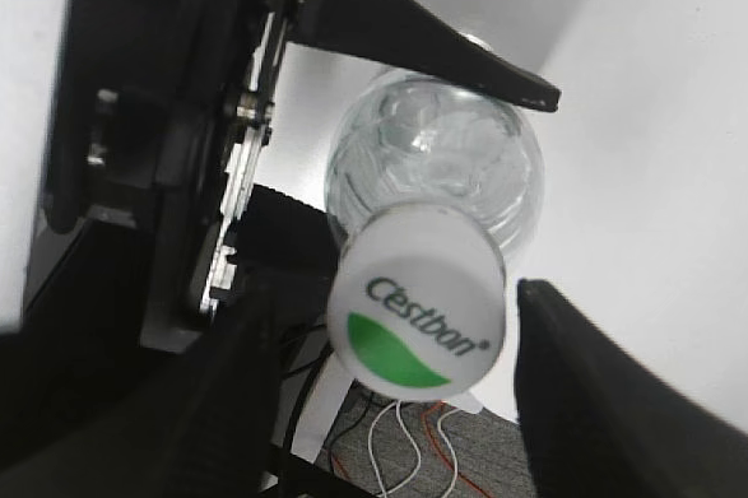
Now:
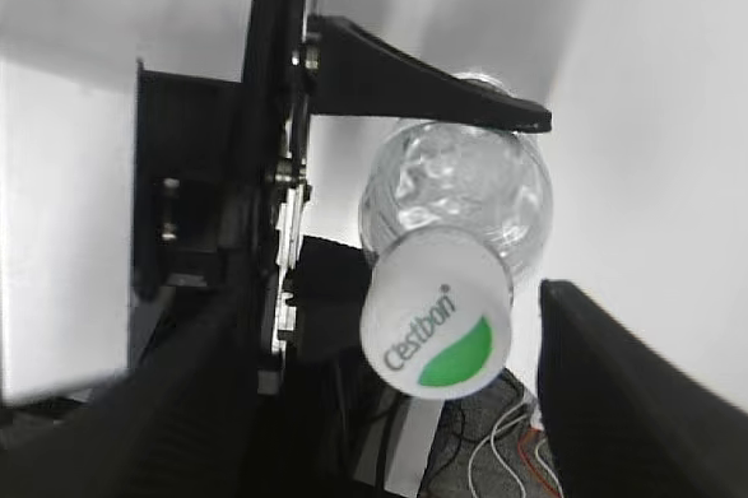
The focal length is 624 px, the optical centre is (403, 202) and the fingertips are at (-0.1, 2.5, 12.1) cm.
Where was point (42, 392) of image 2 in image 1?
out of view
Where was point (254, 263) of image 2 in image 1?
[195, 207]
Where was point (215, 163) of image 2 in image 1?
[166, 82]
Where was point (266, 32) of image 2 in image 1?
out of view
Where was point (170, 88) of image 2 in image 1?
out of view
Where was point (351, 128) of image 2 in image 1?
[323, 67]
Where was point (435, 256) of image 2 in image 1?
[423, 239]
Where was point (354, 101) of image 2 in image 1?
[345, 39]
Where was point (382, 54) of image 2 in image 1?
out of view
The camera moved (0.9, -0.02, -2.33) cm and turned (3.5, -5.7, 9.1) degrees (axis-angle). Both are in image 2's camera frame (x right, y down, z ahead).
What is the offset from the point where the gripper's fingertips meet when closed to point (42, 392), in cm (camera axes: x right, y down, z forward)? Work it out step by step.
In image 1: out of view, so can't triangulate
Depth ≈ 11.3 cm
Right of the camera = (x − centre x) × depth / focal length = (42 − 403) × 11.3 / 624 = -6.5 cm
Down from the camera = (y − centre y) × depth / focal length = (392 − 202) × 11.3 / 624 = 3.4 cm
From the fingertips = (right, down, depth) − fingertips = (-6.5, 3.4, 11.3) − (-0.1, 2.5, 12.1) = (-6.4, 0.9, -0.8) cm
Between the fingers? no
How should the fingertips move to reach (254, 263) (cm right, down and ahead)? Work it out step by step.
In image 1: (195, 207)
Lens distortion: small, but there's too little parallax to triangulate reliably
Depth ≈ 17.8 cm
Right of the camera = (x − centre x) × depth / focal length = (254 − 403) × 17.8 / 624 = -4.3 cm
Down from the camera = (y − centre y) × depth / focal length = (263 − 202) × 17.8 / 624 = 1.7 cm
From the fingertips = (right, down, depth) − fingertips = (-4.3, 1.7, 17.8) − (-0.1, 2.5, 12.1) = (-4.2, -0.8, 5.7) cm
Between the fingers? no
